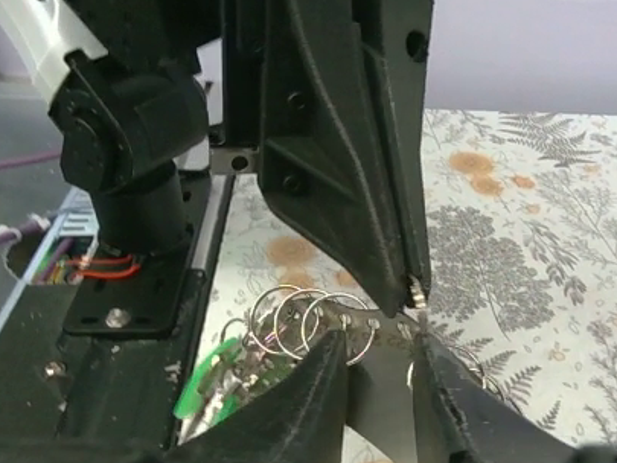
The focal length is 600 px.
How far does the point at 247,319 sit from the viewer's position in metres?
0.415

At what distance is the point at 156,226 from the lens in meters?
0.441

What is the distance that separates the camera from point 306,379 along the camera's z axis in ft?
0.356

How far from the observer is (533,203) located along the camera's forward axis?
52.5 centimetres

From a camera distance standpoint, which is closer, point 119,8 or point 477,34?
point 119,8

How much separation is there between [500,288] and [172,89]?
0.266 metres

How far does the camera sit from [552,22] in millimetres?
662

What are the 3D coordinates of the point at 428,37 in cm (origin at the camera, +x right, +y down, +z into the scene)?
(3.8, -6.1, 18.8)

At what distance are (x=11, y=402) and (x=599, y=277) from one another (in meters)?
0.412

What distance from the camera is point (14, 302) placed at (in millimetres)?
430

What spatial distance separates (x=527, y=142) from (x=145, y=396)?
1.496 feet

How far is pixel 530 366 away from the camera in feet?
1.227

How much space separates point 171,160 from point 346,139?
291 mm

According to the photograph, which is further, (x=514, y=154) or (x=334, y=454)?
(x=514, y=154)

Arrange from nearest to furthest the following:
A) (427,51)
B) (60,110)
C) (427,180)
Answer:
1. (427,51)
2. (60,110)
3. (427,180)

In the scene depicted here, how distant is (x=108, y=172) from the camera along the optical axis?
38.6cm

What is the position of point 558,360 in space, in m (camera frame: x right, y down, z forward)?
(0.167, 0.086, 0.378)

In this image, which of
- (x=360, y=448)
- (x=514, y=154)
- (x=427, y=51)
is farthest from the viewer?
(x=514, y=154)

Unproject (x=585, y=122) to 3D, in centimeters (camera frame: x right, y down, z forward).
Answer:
(31.5, -12.5, 65.4)

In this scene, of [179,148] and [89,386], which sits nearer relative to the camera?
[89,386]

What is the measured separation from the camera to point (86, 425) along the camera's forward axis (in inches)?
13.73

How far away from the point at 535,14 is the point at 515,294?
384 mm

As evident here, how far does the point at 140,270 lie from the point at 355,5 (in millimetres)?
305
